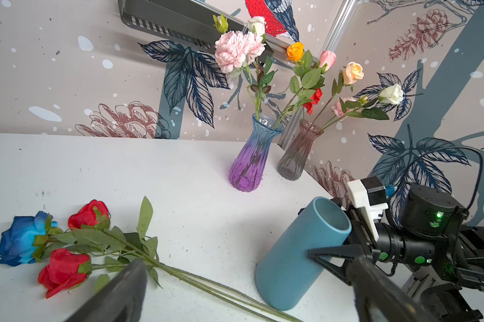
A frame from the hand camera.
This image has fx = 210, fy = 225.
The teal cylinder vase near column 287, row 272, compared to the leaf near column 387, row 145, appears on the left side in the image.
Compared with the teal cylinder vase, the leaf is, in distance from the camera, farther.
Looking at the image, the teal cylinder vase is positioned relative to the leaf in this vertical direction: down.
